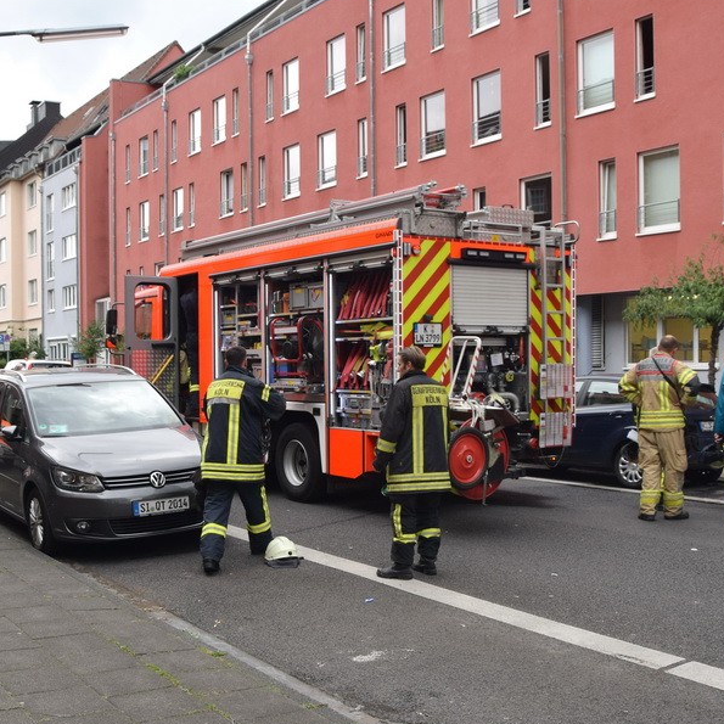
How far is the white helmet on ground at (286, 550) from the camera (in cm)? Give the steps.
Edges: (263, 557), (303, 557)
Actual size ≈ 31.0 cm
Size in pixels = 303 − 263 = 40 px
Focal length ≈ 1060 px
Depth = focal length × actual size / size in pixels = 1060 × 31.0 / 40 = 821.5 cm
